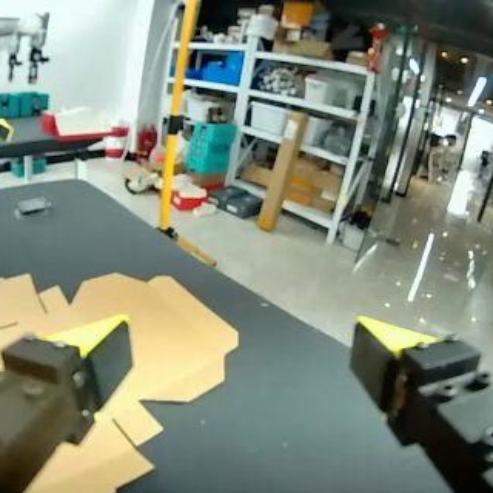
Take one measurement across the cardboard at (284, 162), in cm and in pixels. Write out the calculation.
Physical span ≈ 97.3 cm
Edge pixels: (264, 228), (300, 112)
Span in pixels = √((300 − 264)² + (228 − 112)²) = 121 px
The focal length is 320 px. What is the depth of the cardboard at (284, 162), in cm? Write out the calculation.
Depth = focal length × physical span ÷ span in pixels = 320 × 97.3 ÷ 121 = 257.3 cm
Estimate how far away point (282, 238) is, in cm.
253.2
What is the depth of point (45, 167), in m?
2.64
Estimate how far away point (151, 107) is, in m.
3.58
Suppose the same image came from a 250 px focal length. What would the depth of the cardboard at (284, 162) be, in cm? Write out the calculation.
Depth = focal length × physical span ÷ span in pixels = 250 × 97.3 ÷ 121 = 201.0 cm
